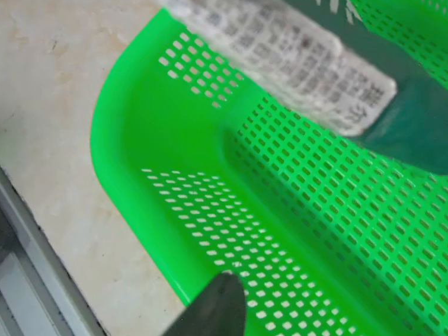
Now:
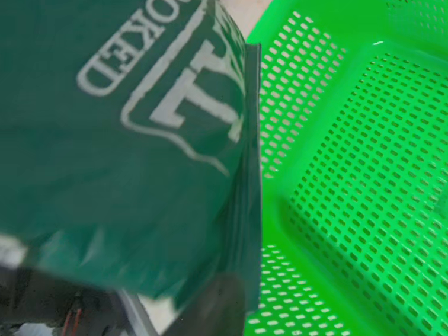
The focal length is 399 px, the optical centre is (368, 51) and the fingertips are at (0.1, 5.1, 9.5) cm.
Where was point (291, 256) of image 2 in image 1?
[238, 190]
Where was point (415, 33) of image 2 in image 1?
out of view
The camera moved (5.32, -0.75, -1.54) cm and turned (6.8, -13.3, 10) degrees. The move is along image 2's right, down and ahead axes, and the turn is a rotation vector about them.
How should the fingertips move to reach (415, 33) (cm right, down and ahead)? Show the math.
Match in image 1: out of view, so can't triangulate
Estimated depth ≈ 34.6 cm
Right of the camera = (x - centre x) · depth / focal length = (415 - 368) · 34.6 / 399 = 4.1 cm
Down from the camera = (y - centre y) · depth / focal length = (33 - 51) · 34.6 / 399 = -1.6 cm
From the fingertips = (right, down, depth) - fingertips = (4.1, -1.6, 34.6) - (0.1, 5.1, 9.5) = (4.0, -6.7, 25.1) cm
Between the fingers? no
